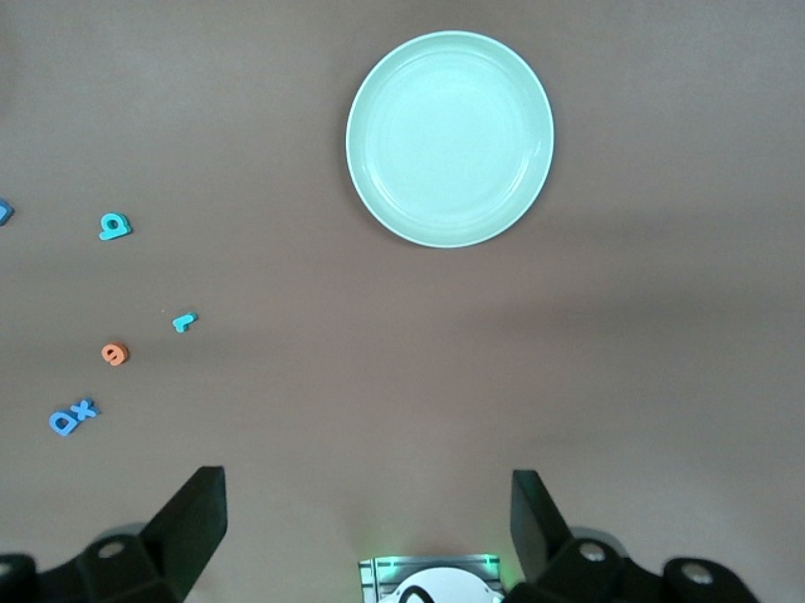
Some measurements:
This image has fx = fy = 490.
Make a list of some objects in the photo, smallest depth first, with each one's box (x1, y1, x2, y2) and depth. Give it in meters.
- turquoise plate: [346, 31, 553, 247]; 0.481 m
- blue plastic letter: [0, 198, 14, 226]; 0.506 m
- blue plastic letter: [99, 214, 132, 241]; 0.518 m
- blue plastic letter: [172, 313, 197, 333]; 0.549 m
- blue plastic letter: [70, 398, 98, 422]; 0.588 m

